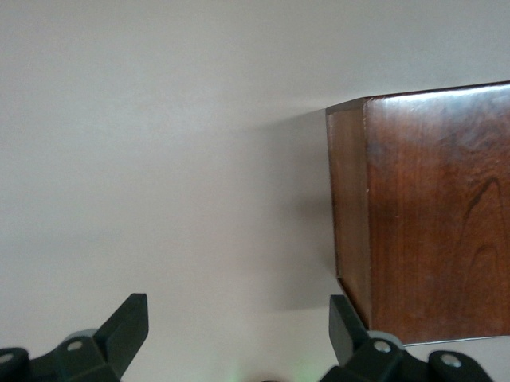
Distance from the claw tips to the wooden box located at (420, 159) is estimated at 31.9 centimeters.
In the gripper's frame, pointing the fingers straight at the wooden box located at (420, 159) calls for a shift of 21.1 centimeters to the right and 8.6 centimeters up.
